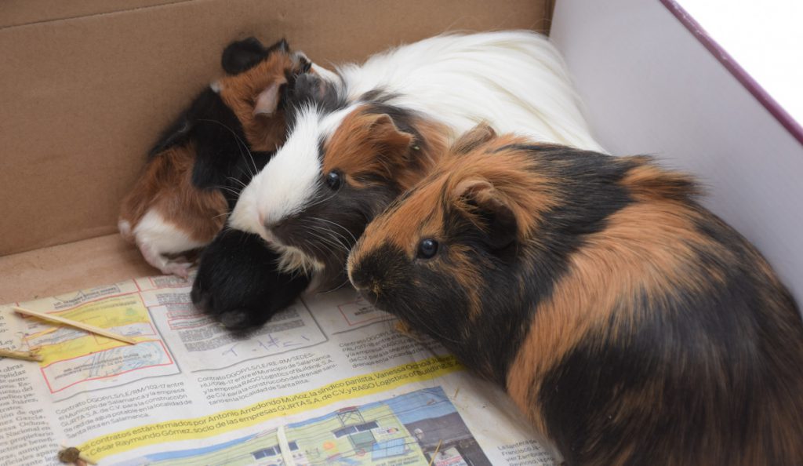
What is the real-world size of the brown and black guinea pig located at (209,155) at its longest?
A) 64 mm
B) 278 mm
C) 133 mm
=> C
How much jaw opening does the brown and black guinea pig located at (209,155) require?
A) 31 mm
B) 50 mm
=> B
Roughly how long would you say the straw piece located at (77,325) is?
A) 258 mm
B) 100 mm
C) 62 mm
D) 161 mm
=> C
